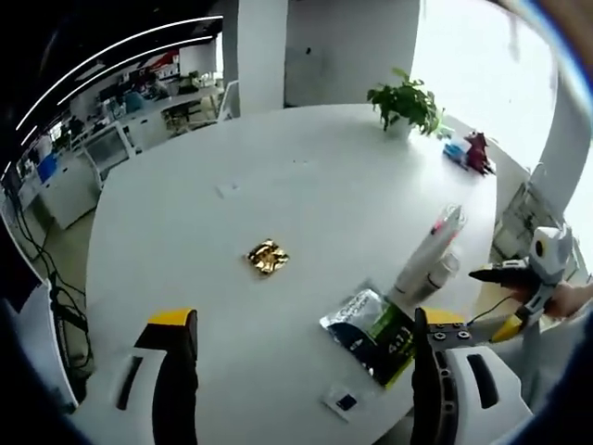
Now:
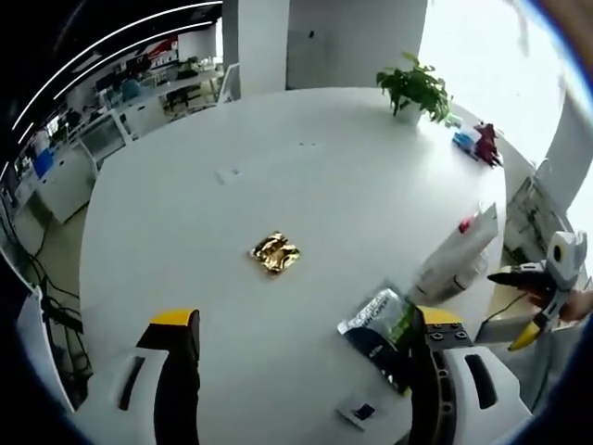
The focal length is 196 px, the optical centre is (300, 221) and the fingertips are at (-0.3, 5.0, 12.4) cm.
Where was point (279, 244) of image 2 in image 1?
[271, 250]
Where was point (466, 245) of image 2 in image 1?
[435, 245]
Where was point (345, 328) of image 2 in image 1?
[327, 323]
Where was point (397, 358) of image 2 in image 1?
[378, 352]
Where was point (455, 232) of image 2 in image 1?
[428, 235]
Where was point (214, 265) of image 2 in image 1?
[212, 268]
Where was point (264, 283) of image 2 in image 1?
[256, 283]
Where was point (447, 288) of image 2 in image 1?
[422, 287]
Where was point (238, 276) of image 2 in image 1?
[232, 278]
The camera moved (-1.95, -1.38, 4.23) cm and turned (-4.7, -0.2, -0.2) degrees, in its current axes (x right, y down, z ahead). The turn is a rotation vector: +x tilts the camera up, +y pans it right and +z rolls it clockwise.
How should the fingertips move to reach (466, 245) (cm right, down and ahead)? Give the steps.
Match in image 1: (435, 245)
Lens distortion: too large to triangulate
Depth by eye ≈ 15.6 cm
Right of the camera ≈ 18.2 cm
Down from the camera ≈ 2.5 cm
Offset = (right, down, depth) − fingertips = (18.2, 2.5, 15.6) − (-0.3, 5.0, 12.4) = (18.5, -2.5, 3.2) cm
Would closing now pinch that exact spot? no
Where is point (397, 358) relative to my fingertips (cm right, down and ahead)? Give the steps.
Match in image 1: (378, 352)
Lens distortion: too large to triangulate
Depth by eye ≈ 20.0 cm
Right of the camera ≈ 13.7 cm
Down from the camera ≈ 19.1 cm
Offset = (right, down, depth) − fingertips = (13.7, 19.1, 20.0) − (-0.3, 5.0, 12.4) = (14.0, 14.1, 7.6) cm
Would closing now pinch that exact spot? no
